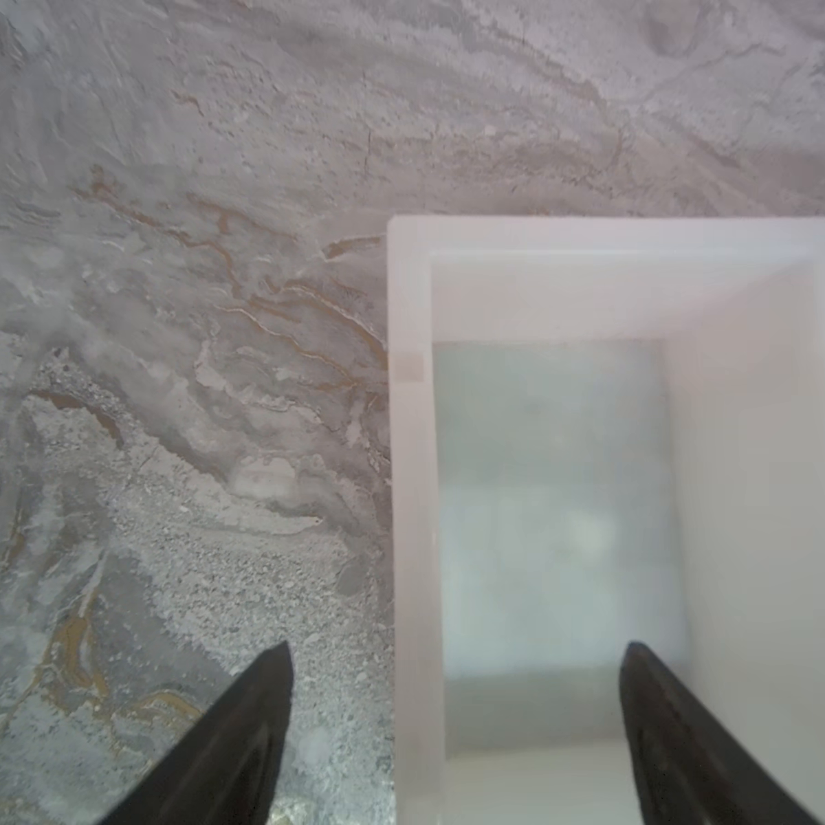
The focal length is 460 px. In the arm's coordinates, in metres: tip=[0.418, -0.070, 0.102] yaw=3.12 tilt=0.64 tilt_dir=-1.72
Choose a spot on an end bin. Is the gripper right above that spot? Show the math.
End bin: pixel (408, 500)
Going straight down, the gripper lands at: (449, 660)
Gap right in the image ≈ -0.009 m
Gap up in the image ≈ 0.033 m
Image right, in the arm's axes = (cos(yaw), sin(yaw)) = (cos(3.12), sin(3.12)) = (-1.000, 0.022)
Image up, in the arm's axes = (-sin(yaw), cos(yaw)) = (-0.022, -1.000)
Move = gap right × image right + gap up × image up = -0.009 × (-1.000, 0.022) + 0.033 × (-0.022, -1.000) = (0.008, -0.033) m
New position = tip + move = (0.418, -0.070) + (0.008, -0.033) = (0.426, -0.103) m
Distance to move = √(0.008² + (-0.033)²) = 0.034 m
Lined up (within 0.02 m)? 0.034 ≥ 0.02, so no
